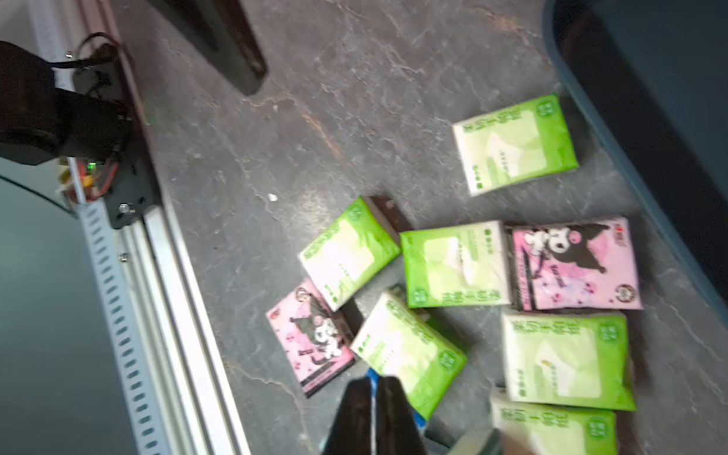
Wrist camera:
farthest of the point at <635, 373> and the point at <132, 307> = point at <132, 307>
the point at <215, 317> to the point at <287, 111> dist (mm) = 198
point-to-point distance the point at <725, 174>–the point at <318, 226> (mm) = 292
